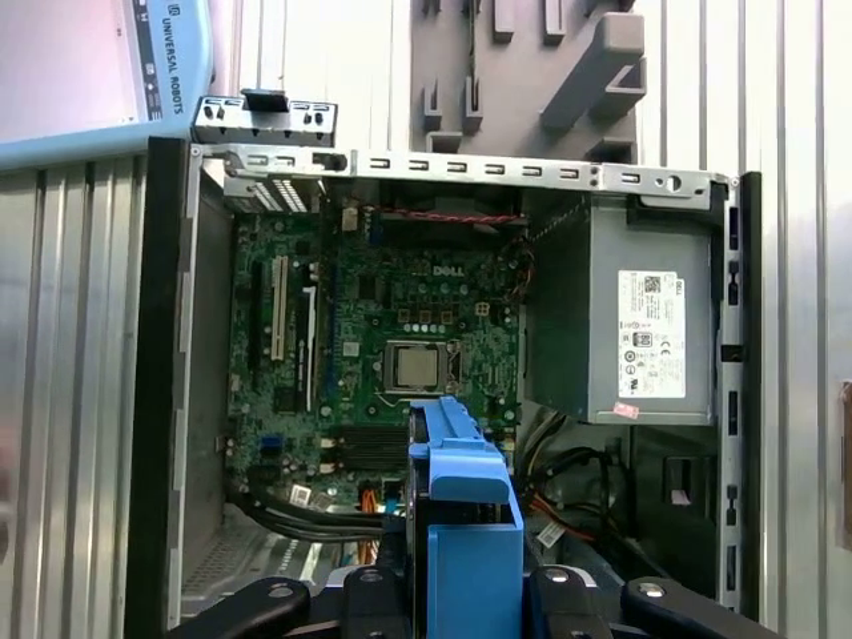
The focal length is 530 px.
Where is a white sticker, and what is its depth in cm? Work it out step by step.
Location: (652, 296)
Endpoints: (651, 272), (651, 397)
Apparent span = 397 - 272 = 125 px
Physical span: about 7.7 cm
Depth = focal length * physical span / apparent span = 530 * 7.7 / 125 = 32.6 cm
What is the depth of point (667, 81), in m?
0.498
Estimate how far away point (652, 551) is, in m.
0.415
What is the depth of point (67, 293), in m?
0.450
